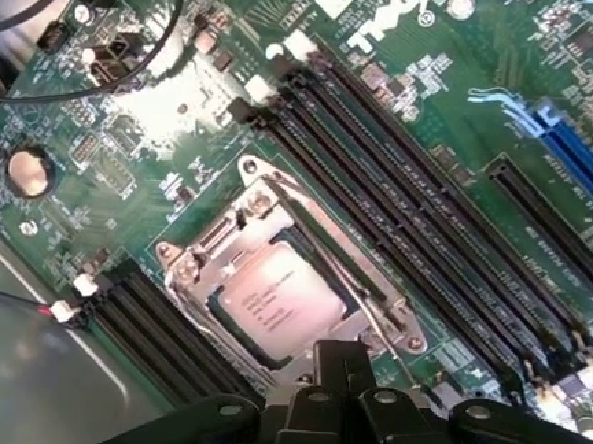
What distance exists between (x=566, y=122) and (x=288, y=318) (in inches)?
4.81

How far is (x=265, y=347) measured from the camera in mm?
224

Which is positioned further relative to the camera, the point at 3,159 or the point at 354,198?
the point at 3,159

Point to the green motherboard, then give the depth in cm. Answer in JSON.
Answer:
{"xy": [203, 119], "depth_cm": 20.9}

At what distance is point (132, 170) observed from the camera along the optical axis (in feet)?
0.738

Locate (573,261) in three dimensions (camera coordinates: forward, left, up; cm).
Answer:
(17.8, -9.1, -1.3)

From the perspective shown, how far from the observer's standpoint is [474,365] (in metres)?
0.210

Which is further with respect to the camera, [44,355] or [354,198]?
[44,355]

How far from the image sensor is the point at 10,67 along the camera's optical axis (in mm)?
246

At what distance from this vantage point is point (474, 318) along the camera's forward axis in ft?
0.664

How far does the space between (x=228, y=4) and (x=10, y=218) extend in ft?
0.478

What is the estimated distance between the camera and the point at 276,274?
0.695 feet

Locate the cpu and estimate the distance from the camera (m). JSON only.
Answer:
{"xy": [280, 306], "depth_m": 0.216}

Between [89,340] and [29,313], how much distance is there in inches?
1.17

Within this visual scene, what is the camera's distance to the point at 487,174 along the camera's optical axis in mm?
186

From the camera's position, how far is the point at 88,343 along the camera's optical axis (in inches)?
10.01

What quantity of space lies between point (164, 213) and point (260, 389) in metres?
0.089

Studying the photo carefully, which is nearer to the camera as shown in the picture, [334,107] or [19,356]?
[334,107]

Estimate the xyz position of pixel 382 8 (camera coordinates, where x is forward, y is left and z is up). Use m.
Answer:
(0.179, -0.029, 0.072)

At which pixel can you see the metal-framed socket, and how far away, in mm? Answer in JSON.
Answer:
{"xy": [220, 240], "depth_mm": 216}
